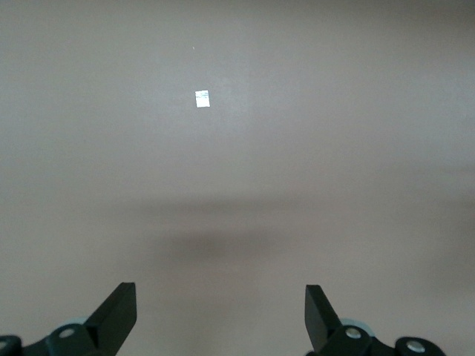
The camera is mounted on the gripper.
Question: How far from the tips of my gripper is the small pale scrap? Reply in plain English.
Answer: Around 43.6 centimeters to the small pale scrap.

